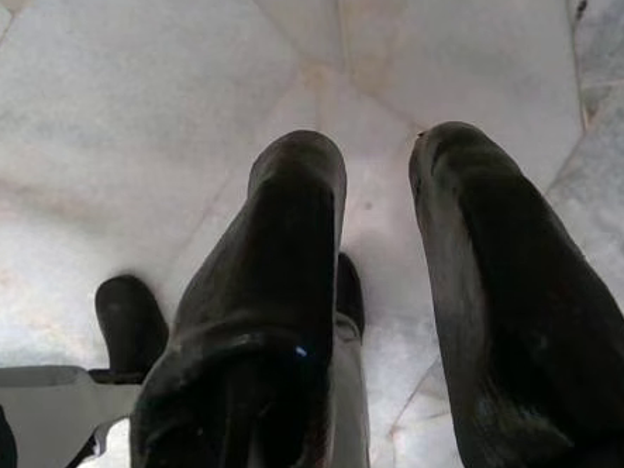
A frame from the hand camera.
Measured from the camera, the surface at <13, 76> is seventy centimetres away.
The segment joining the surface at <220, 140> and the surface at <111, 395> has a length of thirty centimetres.
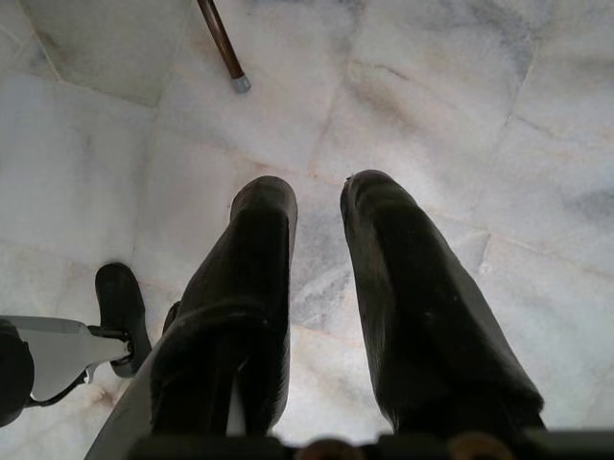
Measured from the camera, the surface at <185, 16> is sixty-four centimetres away.
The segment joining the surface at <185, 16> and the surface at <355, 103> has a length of thirty-two centimetres.
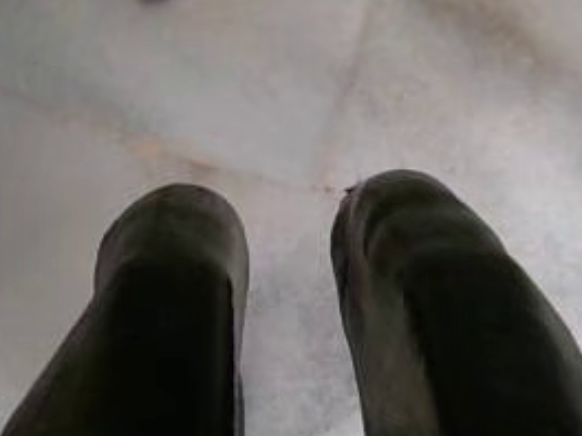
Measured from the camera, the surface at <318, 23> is sixty-six centimetres away.
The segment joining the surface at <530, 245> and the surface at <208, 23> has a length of twenty-nine centimetres.
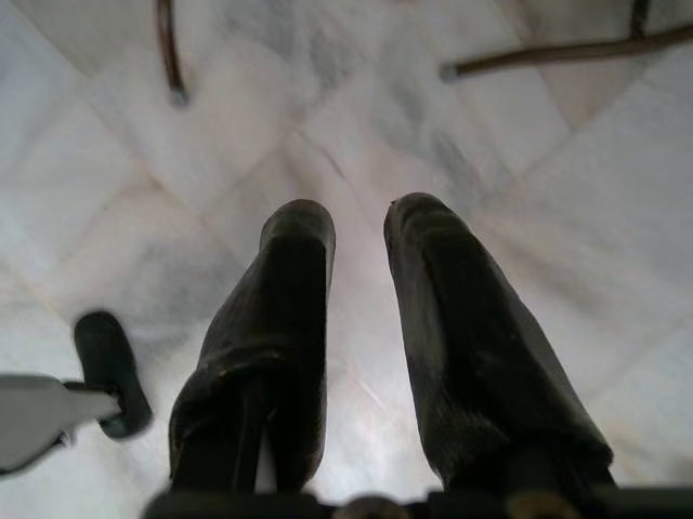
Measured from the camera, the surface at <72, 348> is sixty-six centimetres away.
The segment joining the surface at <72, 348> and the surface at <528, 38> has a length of eighty-six centimetres.
